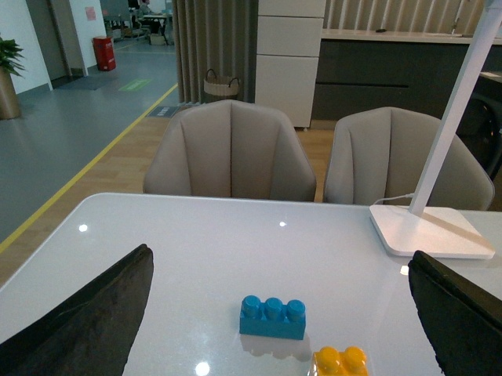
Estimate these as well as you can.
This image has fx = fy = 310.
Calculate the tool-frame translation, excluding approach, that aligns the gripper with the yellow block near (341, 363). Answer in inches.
right: 4.1 inches, down: 12.1 inches
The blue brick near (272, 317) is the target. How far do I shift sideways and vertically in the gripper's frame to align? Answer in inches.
right: 0.9 inches, down: 12.0 inches
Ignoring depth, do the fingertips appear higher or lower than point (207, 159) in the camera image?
lower
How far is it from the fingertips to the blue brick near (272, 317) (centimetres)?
approx. 37.5 centimetres
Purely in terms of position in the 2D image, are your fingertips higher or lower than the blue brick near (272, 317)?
higher
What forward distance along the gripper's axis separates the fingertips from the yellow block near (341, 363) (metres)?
approx. 0.149 metres
